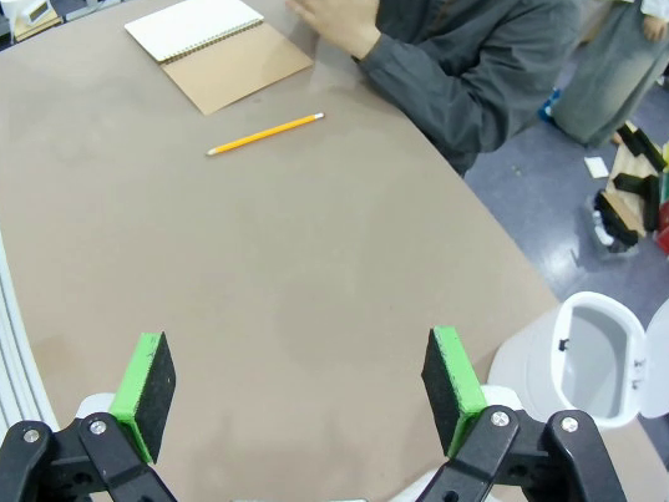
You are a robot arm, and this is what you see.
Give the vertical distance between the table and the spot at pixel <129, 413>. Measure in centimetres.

36.8 centimeters

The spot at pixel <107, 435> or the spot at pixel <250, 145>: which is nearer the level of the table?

The spot at pixel <250, 145>

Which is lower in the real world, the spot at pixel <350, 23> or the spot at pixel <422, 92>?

The spot at pixel <422, 92>

